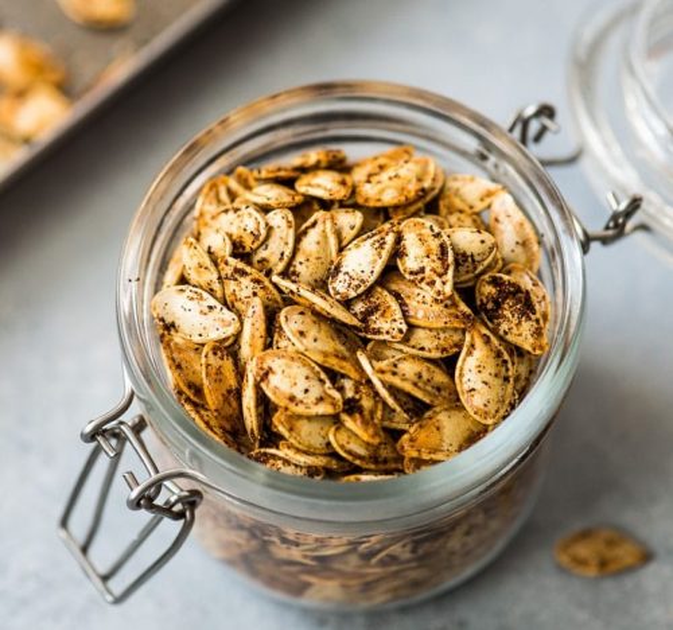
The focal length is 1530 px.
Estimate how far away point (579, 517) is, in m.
0.385
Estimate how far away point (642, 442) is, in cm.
39.3
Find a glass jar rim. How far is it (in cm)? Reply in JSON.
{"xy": [404, 485], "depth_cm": 29.1}
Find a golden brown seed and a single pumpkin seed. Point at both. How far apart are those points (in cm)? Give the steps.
Golden brown seed: at (599, 552), depth ≈ 37.9 cm
Single pumpkin seed: at (485, 376), depth ≈ 30.4 cm
Offset across the image ≈ 5.9 cm
Depth offset = 37.9 - 30.4 = 7.5 cm
Straight-line distance = sqrt(offset across the image^2 + depth offset^2) = sqrt(5.9^2 + 7.5^2) = 9.5 cm
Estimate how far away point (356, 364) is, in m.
0.308
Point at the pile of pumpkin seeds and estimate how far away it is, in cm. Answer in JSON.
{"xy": [353, 312], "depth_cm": 31.1}
